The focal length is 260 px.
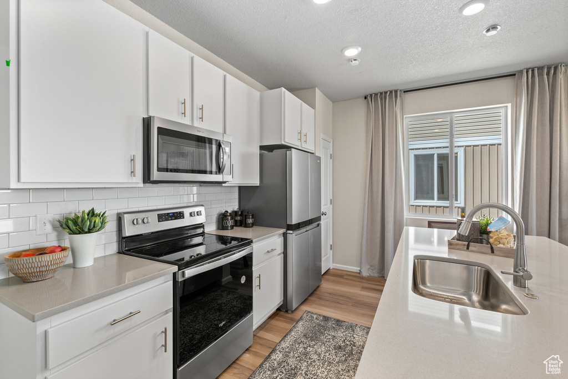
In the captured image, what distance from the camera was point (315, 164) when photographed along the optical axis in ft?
10.7

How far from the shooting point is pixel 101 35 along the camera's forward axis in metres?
1.41

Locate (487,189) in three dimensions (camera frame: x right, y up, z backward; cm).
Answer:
(262, 0, -338)

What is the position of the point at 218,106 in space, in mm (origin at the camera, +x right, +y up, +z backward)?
(-546, 692, -2197)

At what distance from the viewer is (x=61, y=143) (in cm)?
126

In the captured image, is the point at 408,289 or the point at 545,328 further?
the point at 408,289

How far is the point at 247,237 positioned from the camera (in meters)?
2.22

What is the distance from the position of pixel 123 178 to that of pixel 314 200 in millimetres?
2125

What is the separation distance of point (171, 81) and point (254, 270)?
1567 millimetres

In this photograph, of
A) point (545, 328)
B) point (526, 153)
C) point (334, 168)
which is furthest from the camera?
point (334, 168)

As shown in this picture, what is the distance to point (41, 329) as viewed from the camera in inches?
38.2

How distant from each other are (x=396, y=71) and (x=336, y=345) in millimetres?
2977

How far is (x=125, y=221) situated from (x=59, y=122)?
2.41 feet

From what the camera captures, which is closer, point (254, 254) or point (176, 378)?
point (176, 378)

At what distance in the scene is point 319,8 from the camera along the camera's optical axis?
1.95 m

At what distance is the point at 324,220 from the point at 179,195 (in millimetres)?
2274

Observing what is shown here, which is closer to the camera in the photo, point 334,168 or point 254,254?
point 254,254

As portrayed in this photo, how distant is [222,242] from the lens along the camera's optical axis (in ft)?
6.73

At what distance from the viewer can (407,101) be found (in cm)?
375

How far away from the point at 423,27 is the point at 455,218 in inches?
97.9

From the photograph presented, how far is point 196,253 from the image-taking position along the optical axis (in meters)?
1.70

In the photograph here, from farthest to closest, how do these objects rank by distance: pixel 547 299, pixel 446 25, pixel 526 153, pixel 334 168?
pixel 334 168 > pixel 526 153 > pixel 446 25 > pixel 547 299

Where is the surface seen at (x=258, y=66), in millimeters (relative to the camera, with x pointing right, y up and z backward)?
(-280, 1365, -2908)
